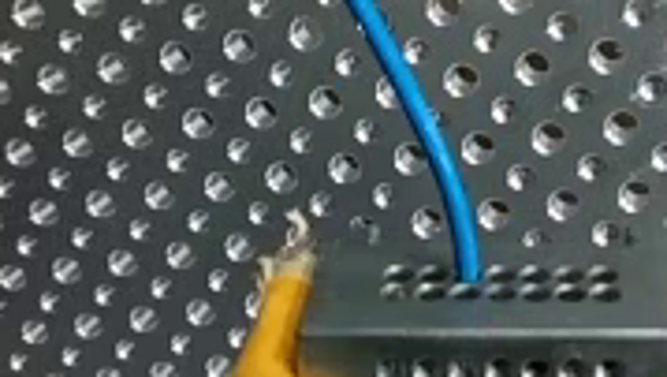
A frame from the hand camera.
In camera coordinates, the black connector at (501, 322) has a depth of 113 mm.
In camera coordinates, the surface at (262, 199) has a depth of 334 mm.
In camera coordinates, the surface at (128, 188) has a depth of 347 mm.
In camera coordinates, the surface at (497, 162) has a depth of 305 mm.
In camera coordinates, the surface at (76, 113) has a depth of 342 mm.
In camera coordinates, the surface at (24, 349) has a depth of 386 mm.
